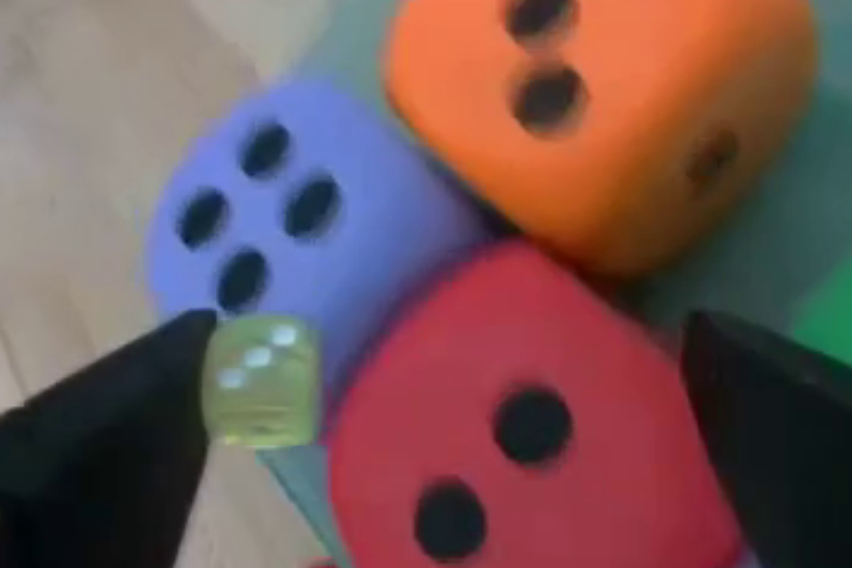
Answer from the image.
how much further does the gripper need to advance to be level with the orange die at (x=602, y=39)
About 6.9 cm.
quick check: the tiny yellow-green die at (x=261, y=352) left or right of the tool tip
Left.
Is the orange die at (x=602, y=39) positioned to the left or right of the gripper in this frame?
Right.
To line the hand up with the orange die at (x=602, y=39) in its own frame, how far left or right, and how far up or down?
3.7 cm right, 3.2 cm up.
